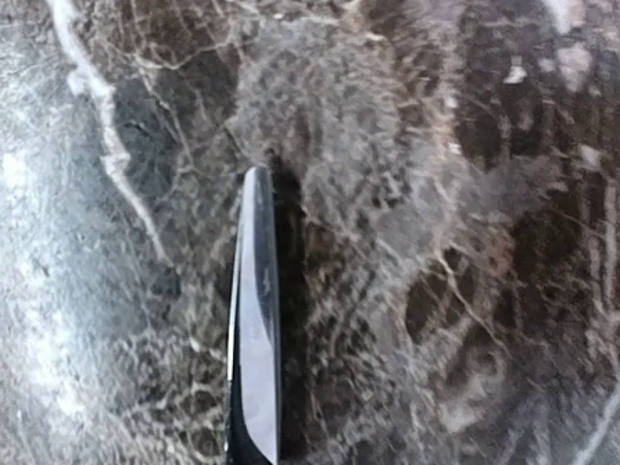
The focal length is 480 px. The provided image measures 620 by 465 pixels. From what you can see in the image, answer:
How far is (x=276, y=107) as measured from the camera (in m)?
0.08

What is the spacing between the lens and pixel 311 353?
91 millimetres

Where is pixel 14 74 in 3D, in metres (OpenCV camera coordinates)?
(-0.056, -0.032, 0.076)

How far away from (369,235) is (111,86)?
5.5cm

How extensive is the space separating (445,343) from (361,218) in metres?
0.03

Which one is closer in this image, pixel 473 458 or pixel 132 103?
pixel 132 103

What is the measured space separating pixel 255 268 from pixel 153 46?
0.146ft

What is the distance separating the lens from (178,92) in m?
0.08

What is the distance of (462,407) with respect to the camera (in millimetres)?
98

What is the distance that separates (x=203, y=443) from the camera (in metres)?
0.09

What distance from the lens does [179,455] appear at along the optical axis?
0.303 feet

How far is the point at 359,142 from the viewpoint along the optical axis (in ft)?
0.28

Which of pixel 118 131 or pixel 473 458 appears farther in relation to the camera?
pixel 473 458

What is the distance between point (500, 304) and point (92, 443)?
9.3cm

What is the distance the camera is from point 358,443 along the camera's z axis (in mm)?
96

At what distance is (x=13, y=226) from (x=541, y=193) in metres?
0.11

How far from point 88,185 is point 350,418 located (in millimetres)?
71

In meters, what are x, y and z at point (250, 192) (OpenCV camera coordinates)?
(-0.010, -0.007, 0.083)

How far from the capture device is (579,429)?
0.341 ft

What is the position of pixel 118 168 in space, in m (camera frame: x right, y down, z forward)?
(-0.035, -0.012, 0.082)
